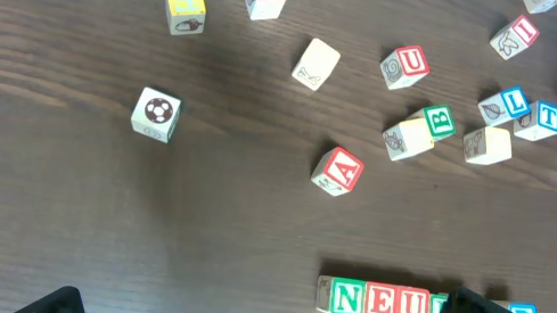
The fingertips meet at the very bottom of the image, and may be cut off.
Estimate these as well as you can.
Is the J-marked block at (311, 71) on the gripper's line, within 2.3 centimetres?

No.

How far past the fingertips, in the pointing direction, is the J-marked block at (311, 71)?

277 millimetres along the approach axis.

